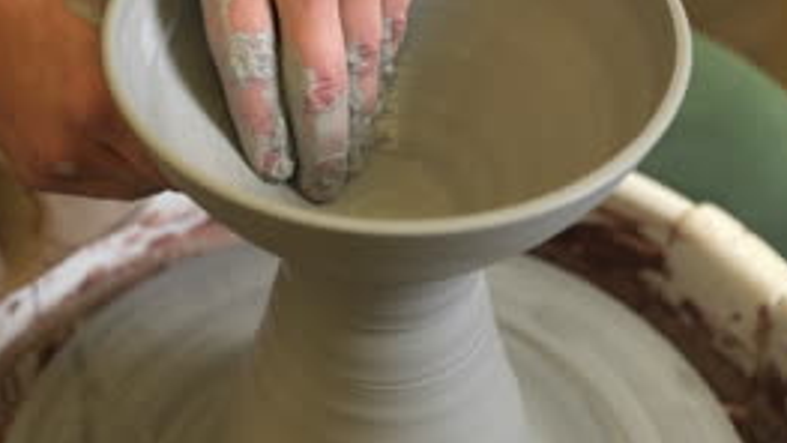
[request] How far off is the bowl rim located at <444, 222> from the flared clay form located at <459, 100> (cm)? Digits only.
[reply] 20.2
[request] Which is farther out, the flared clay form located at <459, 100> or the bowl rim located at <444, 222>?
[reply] flared clay form
